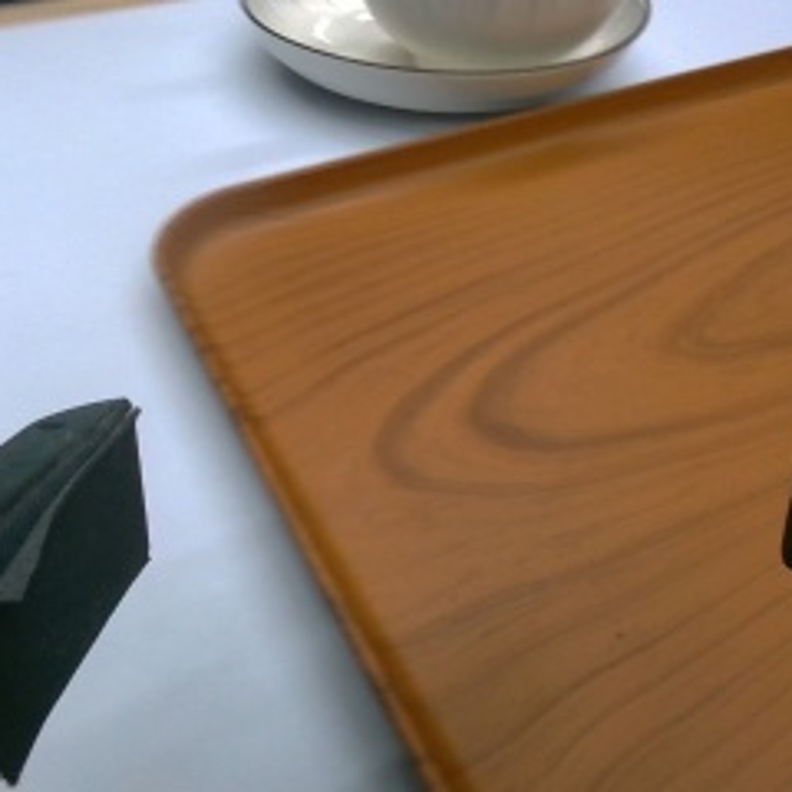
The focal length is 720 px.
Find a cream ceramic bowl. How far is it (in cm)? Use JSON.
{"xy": [476, 34], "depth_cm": 25.9}
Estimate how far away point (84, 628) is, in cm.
7.8
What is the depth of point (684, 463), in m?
0.175
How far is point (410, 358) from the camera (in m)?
0.198
